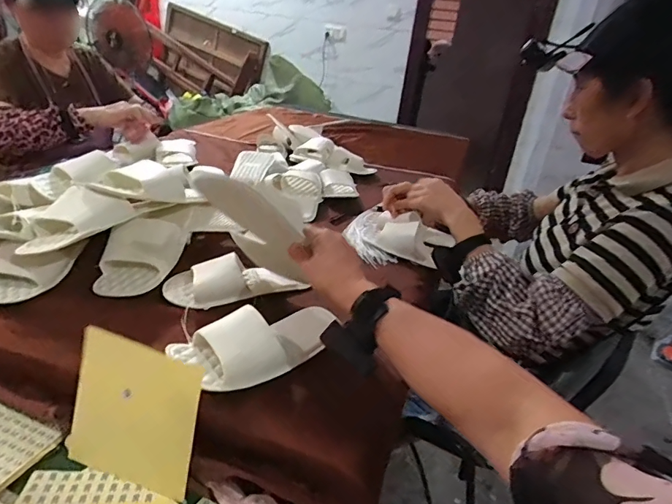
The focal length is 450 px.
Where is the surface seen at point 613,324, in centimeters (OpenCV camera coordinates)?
(46.0, 12.0, 73.8)

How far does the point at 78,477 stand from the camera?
1.707 feet

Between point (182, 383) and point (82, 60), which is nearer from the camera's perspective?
point (182, 383)

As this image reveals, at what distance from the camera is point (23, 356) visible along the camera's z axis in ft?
1.847

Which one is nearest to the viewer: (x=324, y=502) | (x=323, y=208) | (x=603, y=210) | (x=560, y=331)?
(x=324, y=502)

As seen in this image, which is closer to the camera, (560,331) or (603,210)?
(560,331)

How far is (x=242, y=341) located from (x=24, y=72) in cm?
115.0

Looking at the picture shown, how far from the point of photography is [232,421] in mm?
493

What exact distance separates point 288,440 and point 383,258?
0.460 metres

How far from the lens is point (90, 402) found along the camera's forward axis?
1.697ft

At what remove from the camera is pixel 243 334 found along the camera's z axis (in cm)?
54.8

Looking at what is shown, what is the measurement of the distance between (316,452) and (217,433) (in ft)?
0.363

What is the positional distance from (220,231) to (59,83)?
836mm

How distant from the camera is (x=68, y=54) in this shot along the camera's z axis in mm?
1288

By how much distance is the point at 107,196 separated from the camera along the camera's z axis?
0.693m

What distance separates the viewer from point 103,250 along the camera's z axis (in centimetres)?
71.3

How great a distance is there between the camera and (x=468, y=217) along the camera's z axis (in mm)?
801

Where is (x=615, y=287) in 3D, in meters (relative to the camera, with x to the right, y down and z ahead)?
(0.401, 0.051, 0.640)

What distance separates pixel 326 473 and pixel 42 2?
52.88 inches

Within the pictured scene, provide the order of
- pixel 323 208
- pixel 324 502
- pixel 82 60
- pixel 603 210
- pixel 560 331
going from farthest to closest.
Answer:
pixel 82 60
pixel 323 208
pixel 603 210
pixel 560 331
pixel 324 502

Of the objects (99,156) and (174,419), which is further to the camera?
(99,156)

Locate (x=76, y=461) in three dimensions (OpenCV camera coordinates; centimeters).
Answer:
(-31.2, 25.1, 53.6)

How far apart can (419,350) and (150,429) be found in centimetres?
31.7
